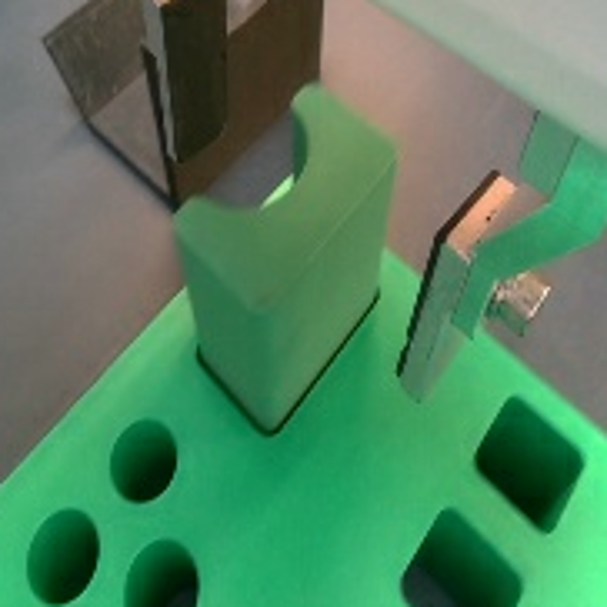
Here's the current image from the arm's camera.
> what depth is the point at 308,171 at
Measure in cm.
Its depth is about 15.0 cm.
> depth of the point at 21,335
Measure in cm.
Roughly 23.8 cm from the viewpoint.
> Determine whether the point at 405,98 or the point at 128,458 is closer to the camera.
Going with the point at 128,458.
> Has the point at 335,75 got more than 60 cm of space between it and the camera?
no
> Estimate how far from the lens the point at 45,208 is. Measure in cm.
It's about 27.4 cm away.
> For this image, determine the depth of the point at 601,588. Measure in cm.
It's about 15.2 cm away.
